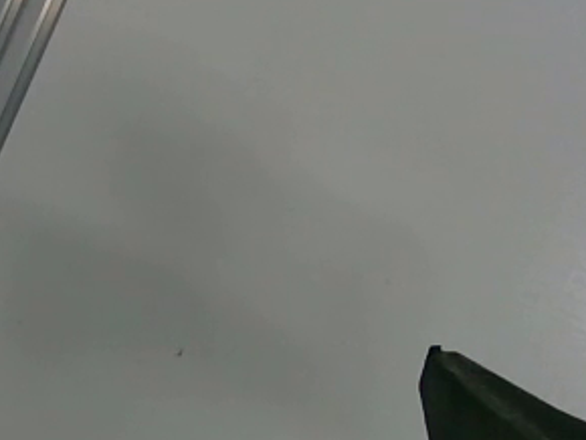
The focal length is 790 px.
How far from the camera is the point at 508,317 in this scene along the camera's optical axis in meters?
0.280

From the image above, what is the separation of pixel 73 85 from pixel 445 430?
0.234 metres

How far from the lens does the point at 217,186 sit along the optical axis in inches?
11.92

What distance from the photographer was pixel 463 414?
12.3 centimetres

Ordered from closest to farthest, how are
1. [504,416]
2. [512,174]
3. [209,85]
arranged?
1. [504,416]
2. [512,174]
3. [209,85]

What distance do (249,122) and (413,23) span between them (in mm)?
69

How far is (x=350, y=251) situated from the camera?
0.956 feet

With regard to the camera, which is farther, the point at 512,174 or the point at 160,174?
the point at 160,174

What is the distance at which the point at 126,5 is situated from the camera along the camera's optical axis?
1.028 ft

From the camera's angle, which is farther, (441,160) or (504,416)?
(441,160)

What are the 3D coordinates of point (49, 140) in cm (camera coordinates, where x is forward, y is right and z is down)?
(31.8, -9.9, -3.2)

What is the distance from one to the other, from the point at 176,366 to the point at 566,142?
0.534ft

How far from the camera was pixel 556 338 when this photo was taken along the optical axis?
0.276 m

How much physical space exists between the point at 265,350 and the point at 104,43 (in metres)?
0.137

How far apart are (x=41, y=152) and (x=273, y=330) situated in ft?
0.393

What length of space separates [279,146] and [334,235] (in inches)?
1.54

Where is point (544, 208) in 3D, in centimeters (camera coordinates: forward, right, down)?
(27.9, 8.6, -0.3)

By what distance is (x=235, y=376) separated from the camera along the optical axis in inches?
11.75

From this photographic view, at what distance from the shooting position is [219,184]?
0.303 m

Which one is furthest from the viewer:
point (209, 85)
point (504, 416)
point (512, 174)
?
point (209, 85)

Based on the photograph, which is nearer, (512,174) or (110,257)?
(512,174)

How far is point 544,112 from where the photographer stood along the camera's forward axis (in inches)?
11.03

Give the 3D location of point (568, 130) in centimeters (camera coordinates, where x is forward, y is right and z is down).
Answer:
(27.8, 9.3, -3.0)
